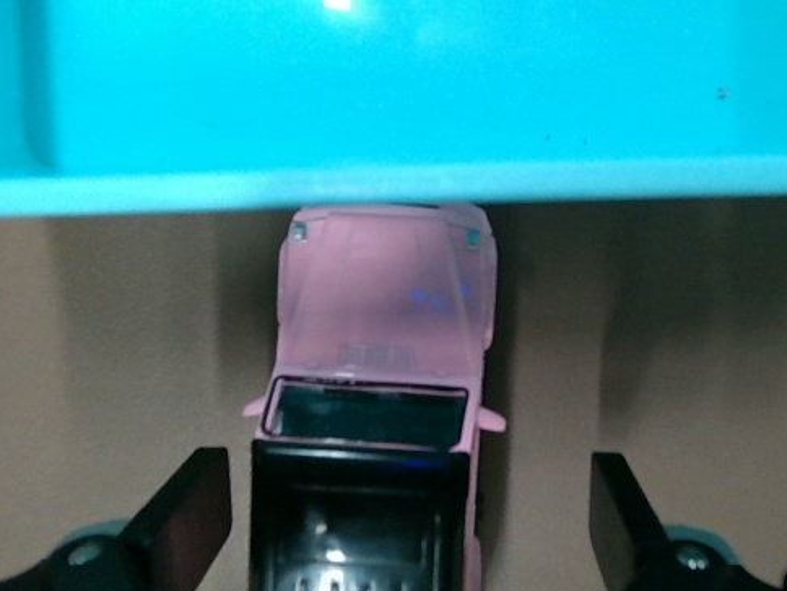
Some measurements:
- Someone facing the camera is told to glance toward the turquoise bin seen at (x=228, y=26). With 12 o'clock straight ahead, should they glance nearer 9 o'clock or 3 o'clock?
= 3 o'clock
- If this photo were printed as a transparency, would the turquoise bin seen at (x=228, y=26) appear on the right or left when viewed face-down?
= right
